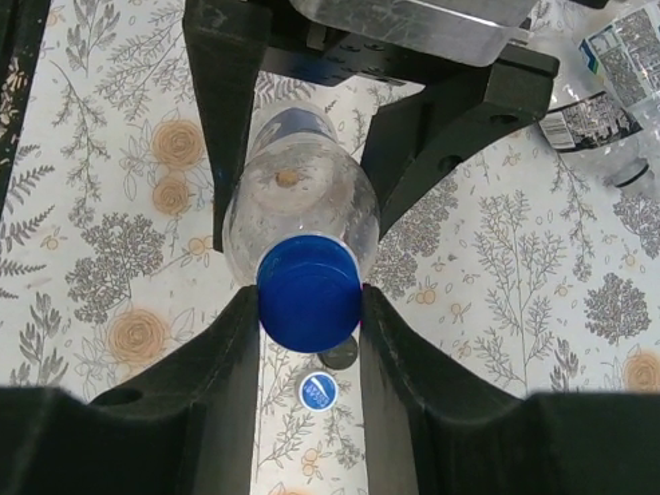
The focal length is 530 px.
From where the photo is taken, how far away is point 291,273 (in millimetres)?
142

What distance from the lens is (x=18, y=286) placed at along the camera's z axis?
36.5 cm

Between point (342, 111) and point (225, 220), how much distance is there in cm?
25.2

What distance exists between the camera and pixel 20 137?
37.7 cm

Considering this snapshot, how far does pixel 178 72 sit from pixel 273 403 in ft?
0.863

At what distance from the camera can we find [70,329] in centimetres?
36.8

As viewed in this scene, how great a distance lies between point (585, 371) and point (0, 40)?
53.3cm

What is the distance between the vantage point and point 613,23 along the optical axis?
0.414 meters

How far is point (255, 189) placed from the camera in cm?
18.6

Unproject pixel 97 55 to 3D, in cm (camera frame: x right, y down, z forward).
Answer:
(-17.9, -14.8, 39.3)

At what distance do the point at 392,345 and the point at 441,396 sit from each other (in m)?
0.025

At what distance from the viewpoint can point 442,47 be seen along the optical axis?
0.095 metres

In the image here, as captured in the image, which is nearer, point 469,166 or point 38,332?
point 38,332

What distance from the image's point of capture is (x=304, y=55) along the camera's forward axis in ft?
0.593

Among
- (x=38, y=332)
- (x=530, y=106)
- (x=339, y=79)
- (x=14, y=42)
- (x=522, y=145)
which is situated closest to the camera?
(x=530, y=106)

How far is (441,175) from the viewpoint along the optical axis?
0.191 metres

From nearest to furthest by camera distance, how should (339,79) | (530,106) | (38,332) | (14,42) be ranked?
1. (530,106)
2. (339,79)
3. (38,332)
4. (14,42)

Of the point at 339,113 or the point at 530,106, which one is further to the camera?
the point at 339,113

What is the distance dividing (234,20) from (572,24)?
45.1cm

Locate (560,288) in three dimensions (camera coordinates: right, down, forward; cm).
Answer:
(19.2, 3.4, 44.4)

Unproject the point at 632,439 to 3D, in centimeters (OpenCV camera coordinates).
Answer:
(1.9, 1.2, 3.3)

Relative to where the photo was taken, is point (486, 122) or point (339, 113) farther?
point (339, 113)

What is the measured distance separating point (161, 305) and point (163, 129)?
134mm
